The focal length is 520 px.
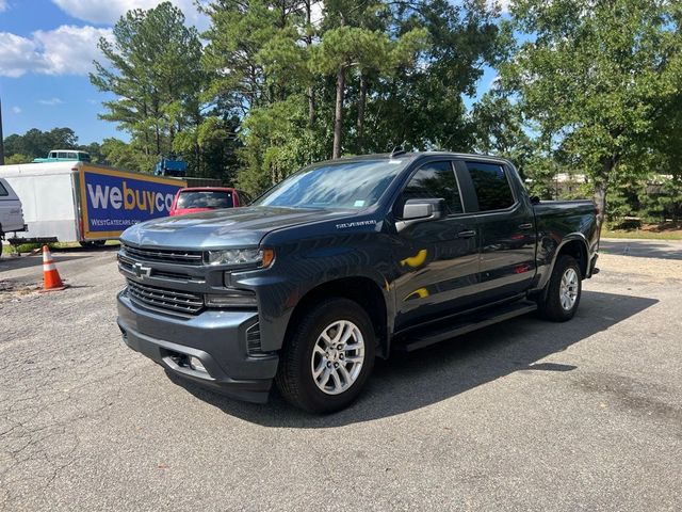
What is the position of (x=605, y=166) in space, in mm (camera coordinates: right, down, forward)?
(8225, -2764, 16297)

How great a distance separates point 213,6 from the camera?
1300 inches

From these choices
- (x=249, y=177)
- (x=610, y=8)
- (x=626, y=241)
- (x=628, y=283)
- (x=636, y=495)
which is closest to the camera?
(x=636, y=495)

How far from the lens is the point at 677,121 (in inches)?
604

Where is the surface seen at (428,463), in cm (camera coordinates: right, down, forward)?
(52, 122, 308)

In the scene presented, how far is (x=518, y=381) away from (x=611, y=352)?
1.45 meters

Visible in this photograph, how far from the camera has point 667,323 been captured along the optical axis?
6352mm

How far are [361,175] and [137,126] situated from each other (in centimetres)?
4408

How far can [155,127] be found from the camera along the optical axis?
45281 mm

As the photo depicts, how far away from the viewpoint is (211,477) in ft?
9.68

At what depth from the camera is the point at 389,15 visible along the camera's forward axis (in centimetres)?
2011

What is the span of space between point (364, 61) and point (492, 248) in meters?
13.2

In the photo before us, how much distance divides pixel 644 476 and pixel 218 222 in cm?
308

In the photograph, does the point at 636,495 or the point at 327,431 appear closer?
the point at 636,495

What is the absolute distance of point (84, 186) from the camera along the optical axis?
15789 mm

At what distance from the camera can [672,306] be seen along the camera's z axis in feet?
24.1

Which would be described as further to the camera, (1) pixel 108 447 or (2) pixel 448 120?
(2) pixel 448 120

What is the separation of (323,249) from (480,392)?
5.75 ft

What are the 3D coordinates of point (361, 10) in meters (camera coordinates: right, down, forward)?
(0.75, -8.87, 18.94)

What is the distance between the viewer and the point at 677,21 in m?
17.9

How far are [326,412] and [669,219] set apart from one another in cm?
3206

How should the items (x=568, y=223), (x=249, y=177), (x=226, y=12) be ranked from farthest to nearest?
1. (x=249, y=177)
2. (x=226, y=12)
3. (x=568, y=223)

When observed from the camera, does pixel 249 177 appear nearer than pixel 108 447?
No
